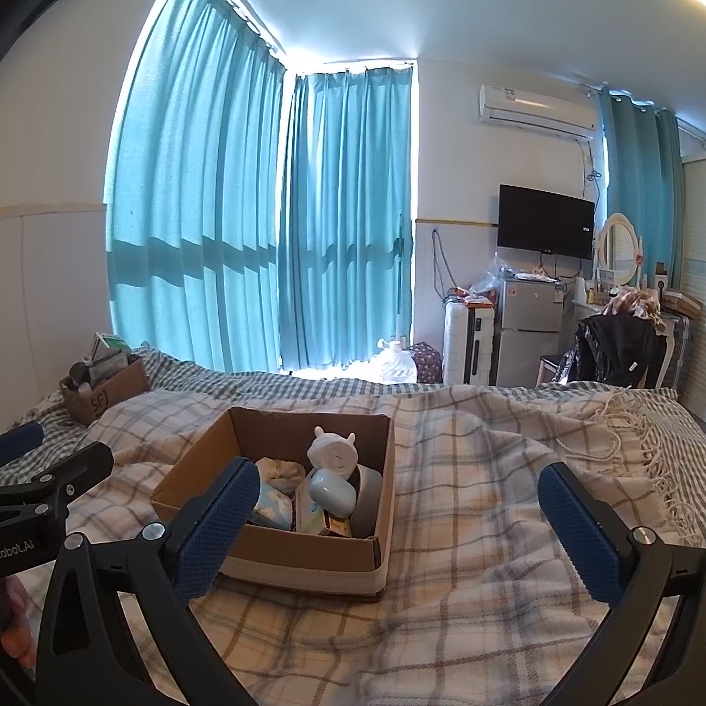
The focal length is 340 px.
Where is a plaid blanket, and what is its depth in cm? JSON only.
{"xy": [483, 613], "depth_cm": 20.3}
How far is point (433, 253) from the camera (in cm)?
219.2
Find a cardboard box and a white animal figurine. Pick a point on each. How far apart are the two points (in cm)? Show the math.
Cardboard box: at (272, 557), depth ≈ 23.2 cm
White animal figurine: at (333, 452), depth ≈ 33.0 cm
Difference in the image plane ≈ 8.1 cm
Depth difference = 33.0 - 23.2 = 9.8 cm
Distance = √(difference in the image plane² + depth difference²) = √(8.1² + 9.8²) = 12.7 cm
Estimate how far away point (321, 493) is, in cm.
28.6
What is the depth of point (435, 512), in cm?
36.4
